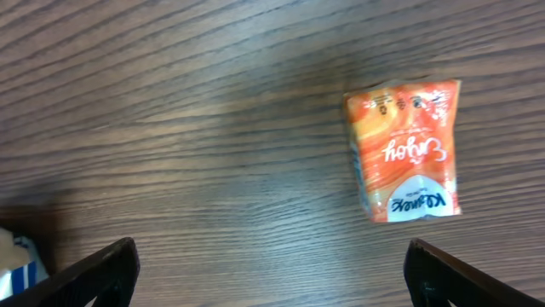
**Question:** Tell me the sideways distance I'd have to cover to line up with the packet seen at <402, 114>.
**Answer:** 65 millimetres to the right or so.

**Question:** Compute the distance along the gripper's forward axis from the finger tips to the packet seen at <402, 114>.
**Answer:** Around 59 millimetres to go.

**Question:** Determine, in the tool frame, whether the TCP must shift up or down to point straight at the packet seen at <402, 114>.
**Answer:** Shift up.

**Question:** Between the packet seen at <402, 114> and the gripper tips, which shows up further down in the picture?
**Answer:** The gripper tips are further down in the picture.

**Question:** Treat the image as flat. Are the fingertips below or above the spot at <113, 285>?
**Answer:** The fingertips appear above the spot at <113, 285> in the image.

